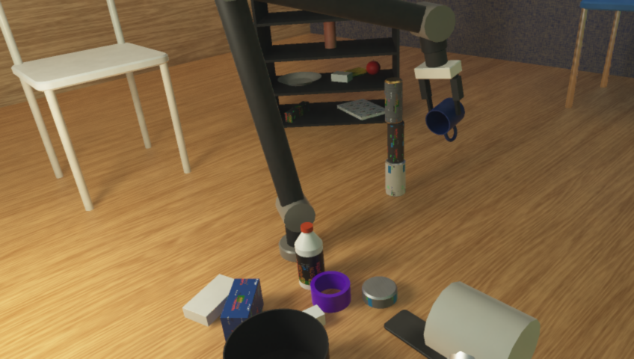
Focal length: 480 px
the can near (x=395, y=142) distance from viewpoint (metres): 1.50
distance camera to the mug near (x=441, y=121) (metres): 1.36
farther object (the surface at (x=414, y=120) | the surface at (x=439, y=43)): surface at (x=414, y=120)
